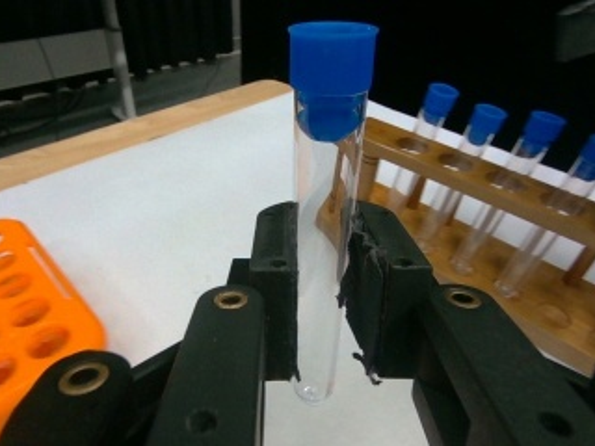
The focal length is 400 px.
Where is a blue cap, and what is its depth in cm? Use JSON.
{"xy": [488, 116], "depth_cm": 22.1}
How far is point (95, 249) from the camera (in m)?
0.291
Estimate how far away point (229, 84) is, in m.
2.222
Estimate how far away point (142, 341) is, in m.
0.234
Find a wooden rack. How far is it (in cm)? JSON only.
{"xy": [584, 322], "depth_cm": 24.7}
